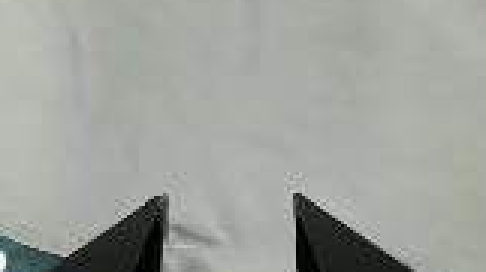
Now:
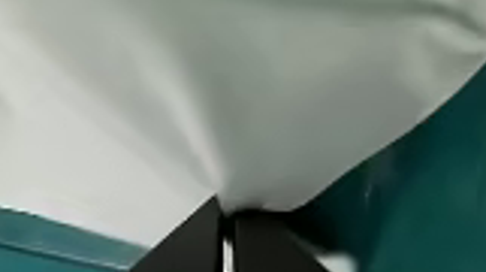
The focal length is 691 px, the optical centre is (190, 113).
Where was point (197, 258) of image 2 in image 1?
on the gripper
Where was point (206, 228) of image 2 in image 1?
on the gripper
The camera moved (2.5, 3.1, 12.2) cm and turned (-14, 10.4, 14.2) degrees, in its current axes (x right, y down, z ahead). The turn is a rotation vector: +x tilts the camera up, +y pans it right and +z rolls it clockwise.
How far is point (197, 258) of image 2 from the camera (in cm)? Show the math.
Same point in image 1: it moves with the camera, so can't triangulate
Depth by eye ≈ 13.1 cm
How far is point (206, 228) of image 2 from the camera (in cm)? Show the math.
Same point in image 1: it moves with the camera, so can't triangulate
Depth by eye ≈ 14.8 cm
